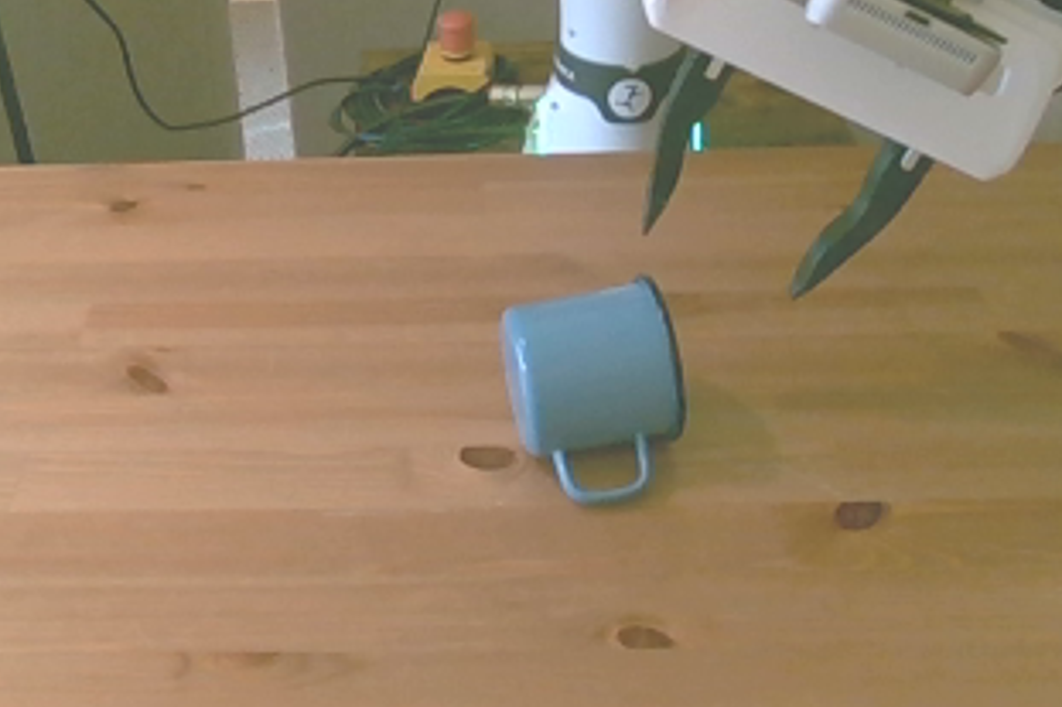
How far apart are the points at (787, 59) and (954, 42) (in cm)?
7.7
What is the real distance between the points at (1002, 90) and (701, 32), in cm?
14.4
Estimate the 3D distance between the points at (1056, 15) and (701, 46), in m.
0.17
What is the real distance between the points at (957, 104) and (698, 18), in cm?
13.0
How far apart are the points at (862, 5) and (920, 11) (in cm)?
2.7
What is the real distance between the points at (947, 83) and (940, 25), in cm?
2.9
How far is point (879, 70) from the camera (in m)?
0.63
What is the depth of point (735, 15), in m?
0.63
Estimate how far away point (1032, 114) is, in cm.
63.4
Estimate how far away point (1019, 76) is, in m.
0.63
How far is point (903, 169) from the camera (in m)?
0.66
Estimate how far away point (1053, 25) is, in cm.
63.1
